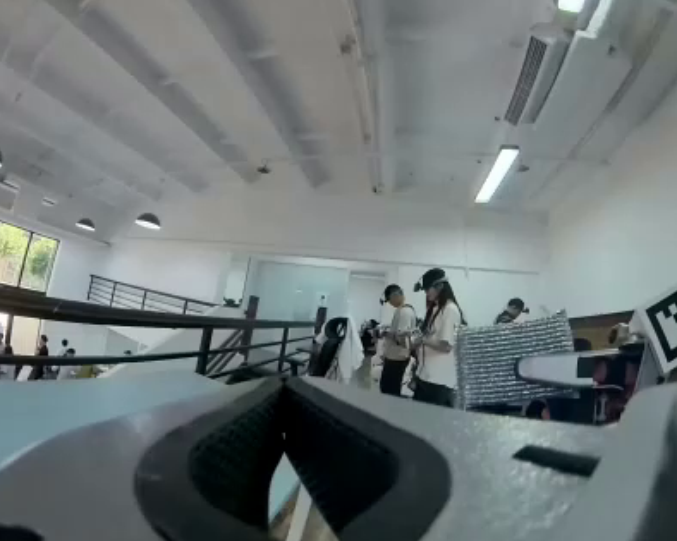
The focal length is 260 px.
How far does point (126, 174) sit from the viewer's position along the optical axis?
4.28 m

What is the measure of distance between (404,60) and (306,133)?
181.6 centimetres

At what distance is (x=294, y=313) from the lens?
5.80 meters

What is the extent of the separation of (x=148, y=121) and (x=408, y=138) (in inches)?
160.29

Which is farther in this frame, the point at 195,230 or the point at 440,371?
the point at 195,230

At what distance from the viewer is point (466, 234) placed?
14.418 ft

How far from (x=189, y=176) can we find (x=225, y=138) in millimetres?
1633

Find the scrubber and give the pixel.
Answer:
[512, 359]

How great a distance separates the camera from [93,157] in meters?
3.52

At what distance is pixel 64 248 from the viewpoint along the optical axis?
182.29 inches

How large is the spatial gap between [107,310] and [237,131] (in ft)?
12.43

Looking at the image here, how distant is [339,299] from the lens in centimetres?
567.8

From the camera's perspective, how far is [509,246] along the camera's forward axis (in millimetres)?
4222

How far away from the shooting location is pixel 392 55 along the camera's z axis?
2.16m

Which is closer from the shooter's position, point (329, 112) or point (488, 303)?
point (329, 112)

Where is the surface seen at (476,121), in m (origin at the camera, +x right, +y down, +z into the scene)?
(1.808, -1.801, 2.899)

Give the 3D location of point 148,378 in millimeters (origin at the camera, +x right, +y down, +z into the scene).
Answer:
(-779, 487, 879)

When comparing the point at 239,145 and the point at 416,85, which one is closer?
the point at 416,85
